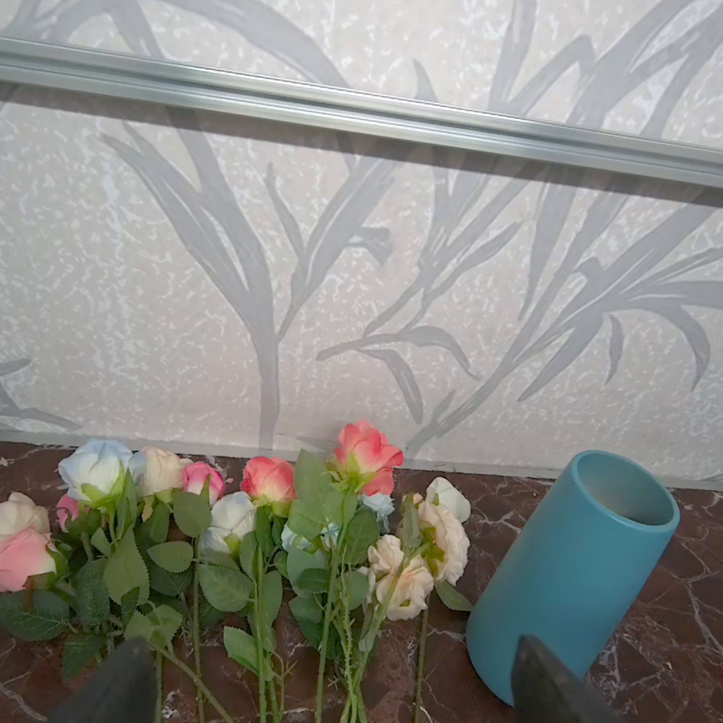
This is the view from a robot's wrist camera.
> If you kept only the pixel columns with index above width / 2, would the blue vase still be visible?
Yes.
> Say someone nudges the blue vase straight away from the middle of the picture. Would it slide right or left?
Right.
